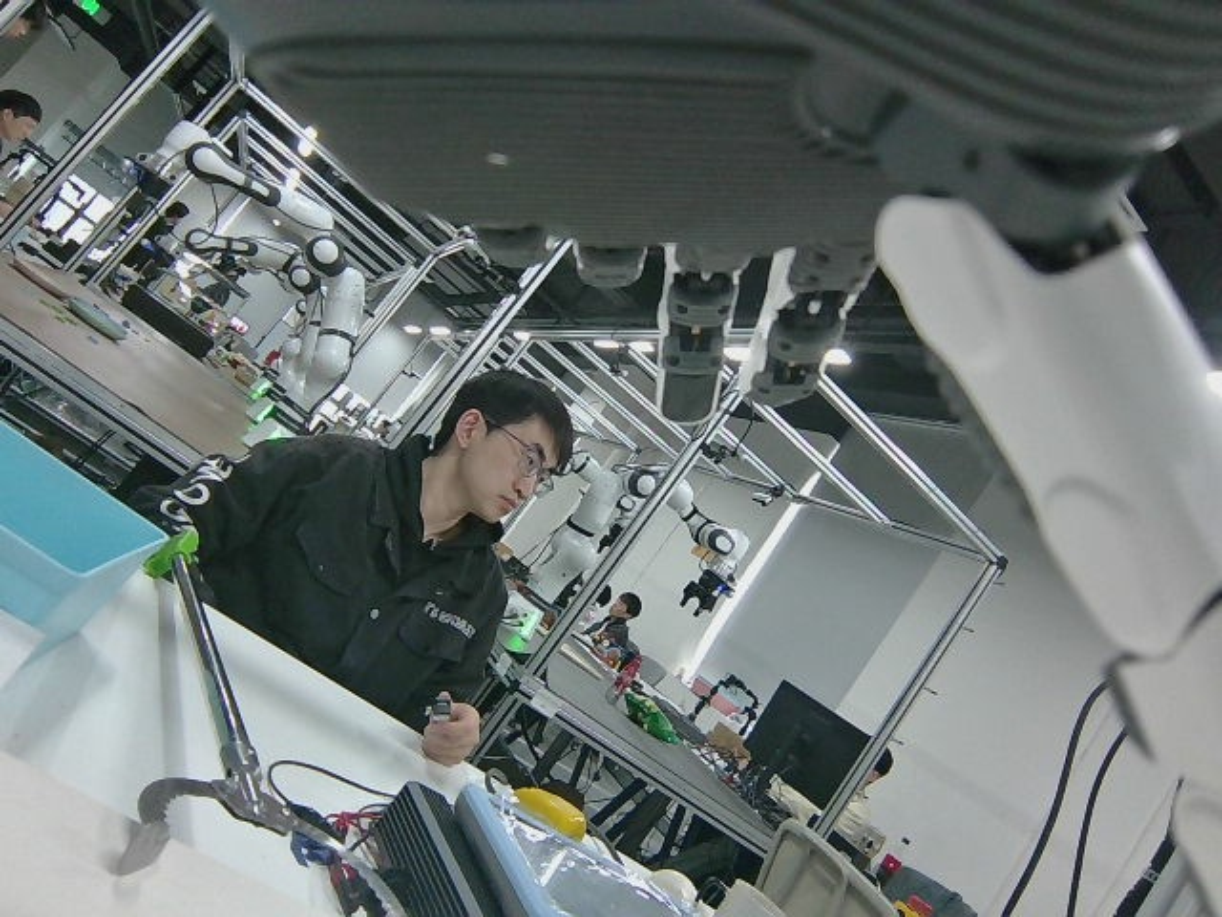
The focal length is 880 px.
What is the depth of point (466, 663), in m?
1.391
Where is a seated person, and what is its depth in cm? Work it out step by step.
Pixel: (380, 556)
Endpoints: (192, 472), (503, 576)
Size in the image = √((503 - 192)² + (576 - 472)²) = 328 px
True size ≈ 49.5 cm
Depth = focal length × true size / size in the image = 880 × 49.5 / 328 = 132.8 cm
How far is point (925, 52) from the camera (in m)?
0.069
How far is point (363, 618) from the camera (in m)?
1.298
